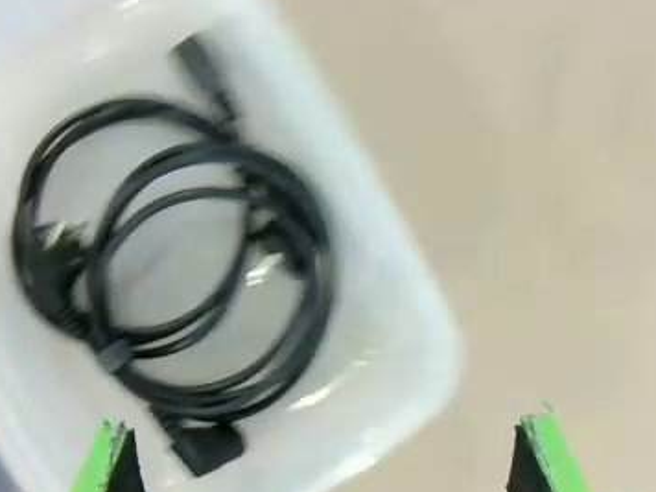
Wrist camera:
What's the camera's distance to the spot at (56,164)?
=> 39.3 centimetres from the camera.
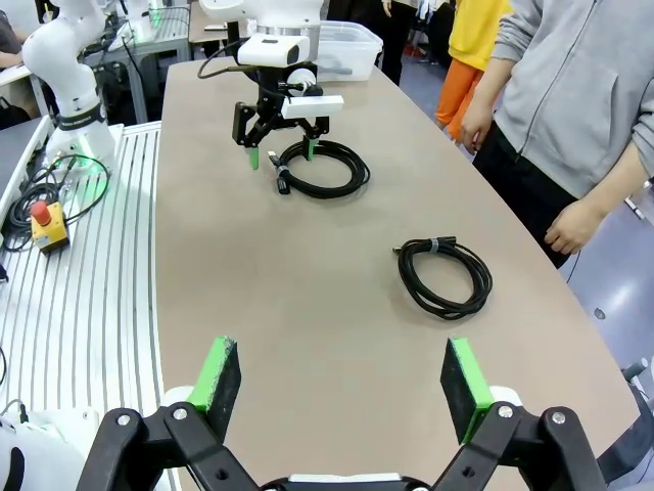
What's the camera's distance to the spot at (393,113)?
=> 80.6 centimetres from the camera.
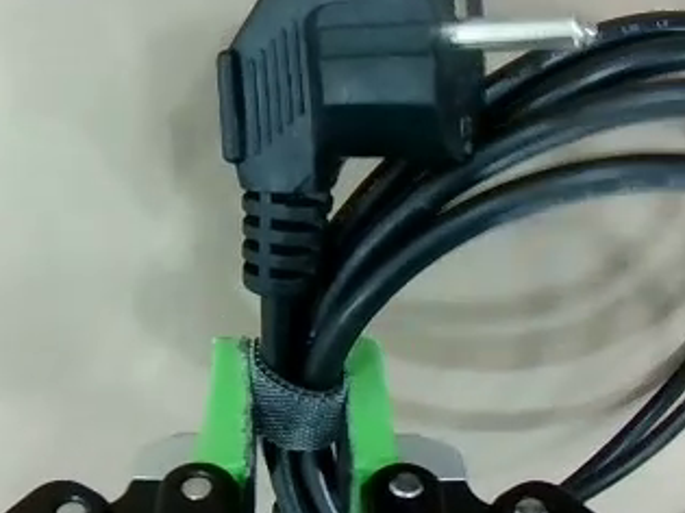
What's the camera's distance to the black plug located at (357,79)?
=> 11.2 centimetres from the camera.
